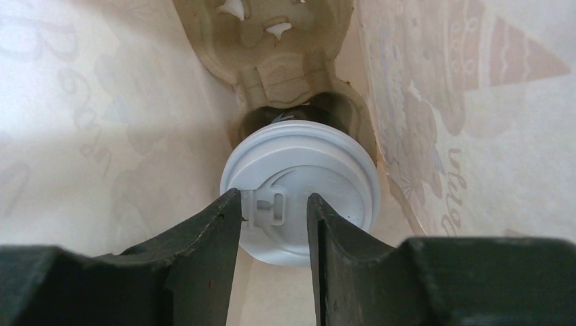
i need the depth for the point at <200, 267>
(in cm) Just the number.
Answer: 8.1
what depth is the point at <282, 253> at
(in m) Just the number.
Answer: 0.169
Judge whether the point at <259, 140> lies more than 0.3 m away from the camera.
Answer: no
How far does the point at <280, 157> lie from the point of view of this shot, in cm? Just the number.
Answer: 15.0
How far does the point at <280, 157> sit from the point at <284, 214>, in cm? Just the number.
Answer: 3.3
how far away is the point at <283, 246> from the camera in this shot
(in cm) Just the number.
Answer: 16.8
